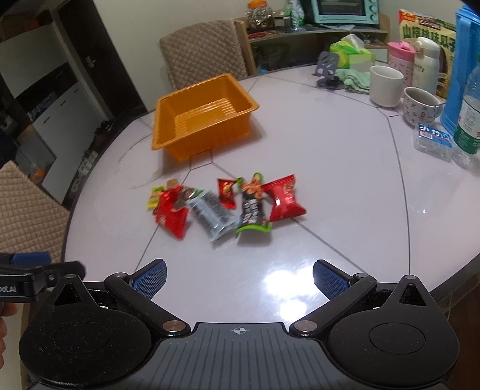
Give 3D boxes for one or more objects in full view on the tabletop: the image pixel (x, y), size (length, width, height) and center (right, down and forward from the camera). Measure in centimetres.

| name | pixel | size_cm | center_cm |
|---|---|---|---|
| red snack packet | [285, 206] | [5.9, 4.9, 3.2] | [6.2, 0.8, 31.1] |
| red snack packet | [166, 215] | [7.5, 6.1, 3.6] | [-10.7, 2.7, 34.6] |

